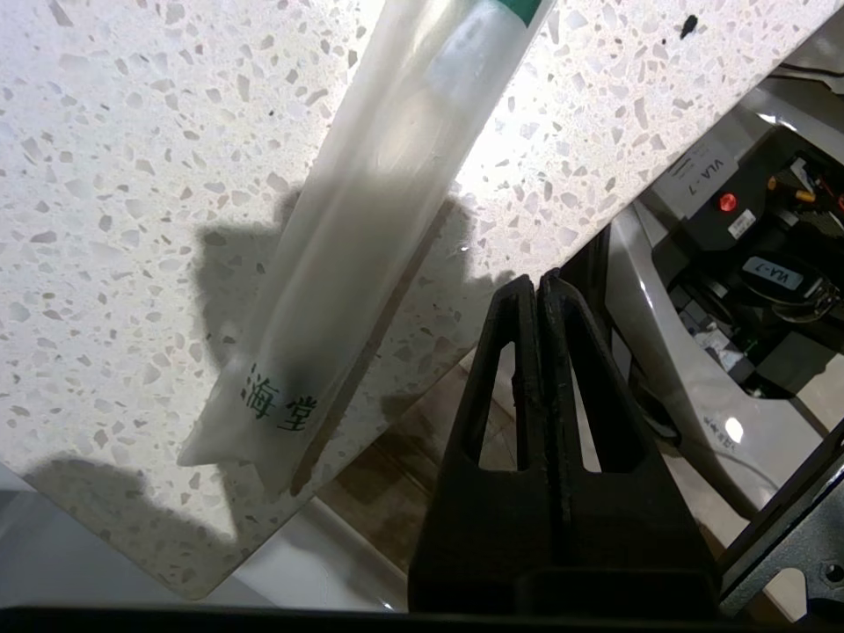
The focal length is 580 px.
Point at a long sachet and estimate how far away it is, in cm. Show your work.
Location: (347, 237)
Edges: (299, 199), (414, 257)
Size in pixels = √((414 - 299)² + (257 - 199)²) = 129 px
Real size ≈ 3.2 cm
Distance from the camera = focal length × real size / size in pixels = 580 × 3.2 / 129 = 14.4 cm
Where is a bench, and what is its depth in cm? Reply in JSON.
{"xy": [57, 220], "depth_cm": 14.2}
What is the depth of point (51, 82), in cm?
13.5
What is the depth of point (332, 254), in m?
0.137
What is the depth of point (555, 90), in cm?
15.1
